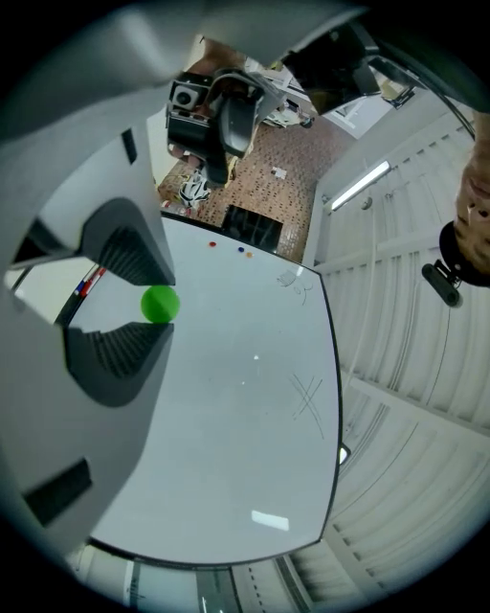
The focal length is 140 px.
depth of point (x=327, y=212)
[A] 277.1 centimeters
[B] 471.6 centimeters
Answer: A
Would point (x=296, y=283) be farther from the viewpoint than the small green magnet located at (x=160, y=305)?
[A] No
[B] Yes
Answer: B
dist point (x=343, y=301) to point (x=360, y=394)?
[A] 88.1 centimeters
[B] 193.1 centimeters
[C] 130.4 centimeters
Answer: C
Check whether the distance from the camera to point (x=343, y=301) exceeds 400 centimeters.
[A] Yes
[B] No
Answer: B
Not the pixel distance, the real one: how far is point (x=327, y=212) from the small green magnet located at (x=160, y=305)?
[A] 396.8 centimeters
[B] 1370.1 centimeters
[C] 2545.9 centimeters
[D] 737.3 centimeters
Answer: A
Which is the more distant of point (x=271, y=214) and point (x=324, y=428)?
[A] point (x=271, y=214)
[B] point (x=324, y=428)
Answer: A
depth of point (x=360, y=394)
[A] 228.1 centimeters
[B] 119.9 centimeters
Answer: B
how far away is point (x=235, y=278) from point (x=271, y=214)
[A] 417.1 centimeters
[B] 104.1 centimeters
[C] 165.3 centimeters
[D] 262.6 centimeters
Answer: D
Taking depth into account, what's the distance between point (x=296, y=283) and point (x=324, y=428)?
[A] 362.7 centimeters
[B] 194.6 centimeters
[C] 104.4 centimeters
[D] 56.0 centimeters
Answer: D
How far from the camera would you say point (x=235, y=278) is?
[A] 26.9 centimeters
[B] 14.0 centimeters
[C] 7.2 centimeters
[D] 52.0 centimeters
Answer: D
